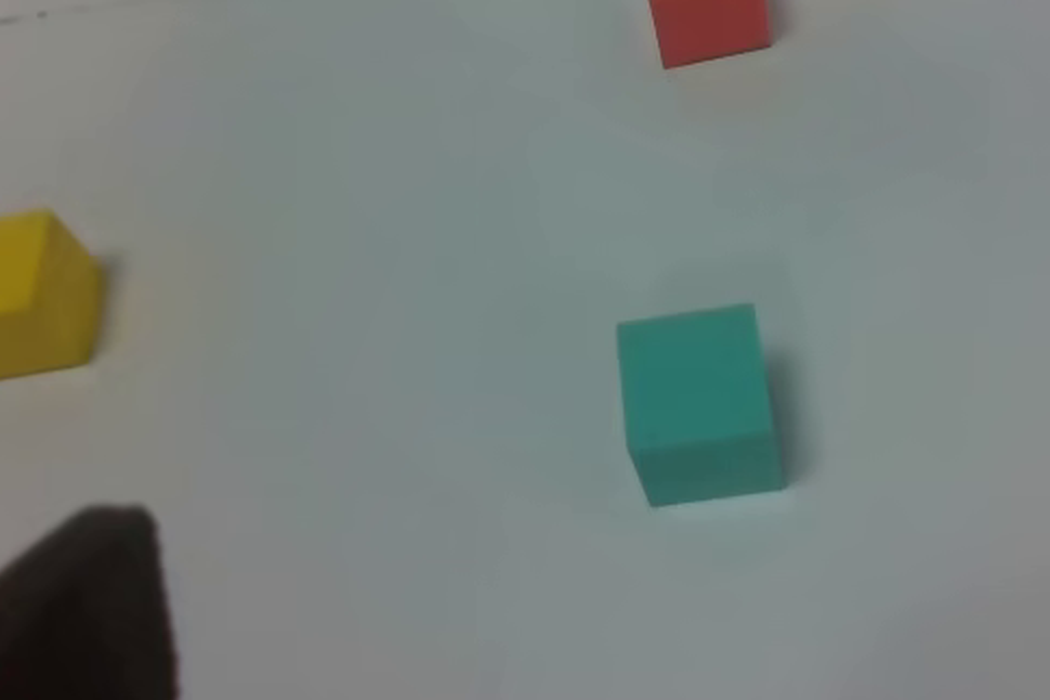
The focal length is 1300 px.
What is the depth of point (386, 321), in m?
0.426
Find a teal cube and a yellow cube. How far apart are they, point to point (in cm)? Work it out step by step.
Teal cube: at (696, 395), depth ≈ 35.1 cm
Yellow cube: at (14, 297), depth ≈ 41.2 cm
Difference in the image plane ≈ 20.9 cm
Depth difference = 41.2 - 35.1 = 6.1 cm
Distance = √(difference in the image plane² + depth difference²) = √(20.9² + 6.1²) = 21.8 cm
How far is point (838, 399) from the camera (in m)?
0.379
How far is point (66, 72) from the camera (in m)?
0.533
